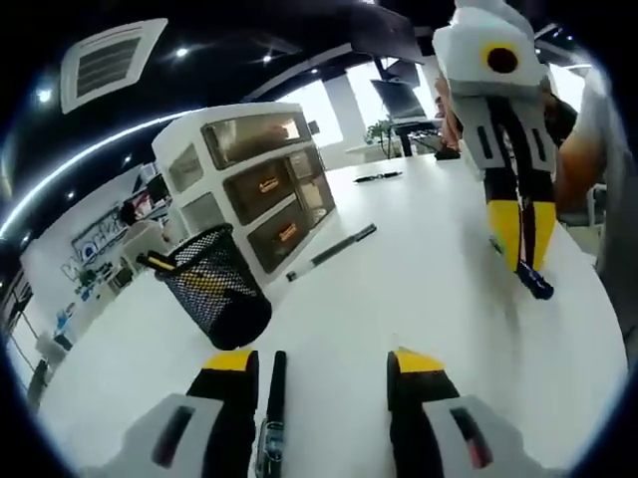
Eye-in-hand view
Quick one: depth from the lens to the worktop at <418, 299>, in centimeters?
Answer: Its depth is about 16.3 cm.
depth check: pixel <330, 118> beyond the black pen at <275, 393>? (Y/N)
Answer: Y
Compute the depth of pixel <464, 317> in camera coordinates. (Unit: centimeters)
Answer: Maybe 12.8 cm.
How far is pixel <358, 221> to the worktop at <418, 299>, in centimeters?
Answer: Looks like 20.1 cm.
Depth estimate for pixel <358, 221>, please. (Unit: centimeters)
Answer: 34.1 cm, roughly.
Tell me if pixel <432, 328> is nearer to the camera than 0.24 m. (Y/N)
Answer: Y
